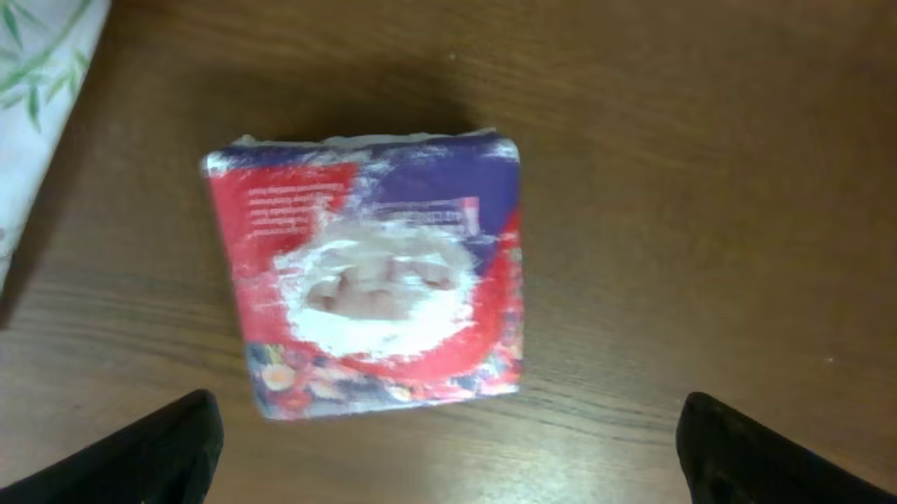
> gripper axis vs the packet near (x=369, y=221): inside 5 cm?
Yep.
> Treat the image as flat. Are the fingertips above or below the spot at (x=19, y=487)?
Above.
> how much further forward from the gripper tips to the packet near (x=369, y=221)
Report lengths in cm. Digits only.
7.8
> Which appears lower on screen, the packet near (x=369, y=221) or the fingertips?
The fingertips.
